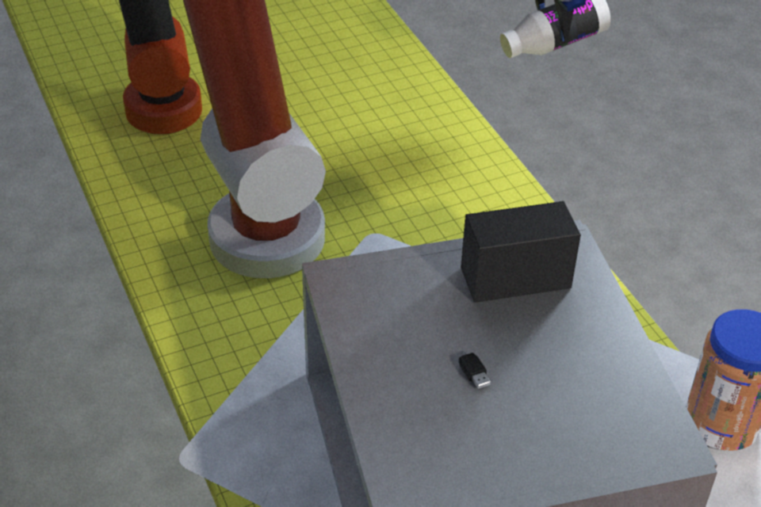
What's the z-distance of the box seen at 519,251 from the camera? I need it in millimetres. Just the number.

1116

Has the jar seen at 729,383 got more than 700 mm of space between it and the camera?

Yes

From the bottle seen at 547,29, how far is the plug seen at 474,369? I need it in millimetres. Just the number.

501

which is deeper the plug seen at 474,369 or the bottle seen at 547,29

bottle

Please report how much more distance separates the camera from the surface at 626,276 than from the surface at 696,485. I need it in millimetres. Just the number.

1692

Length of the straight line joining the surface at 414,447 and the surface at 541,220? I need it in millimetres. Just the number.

249

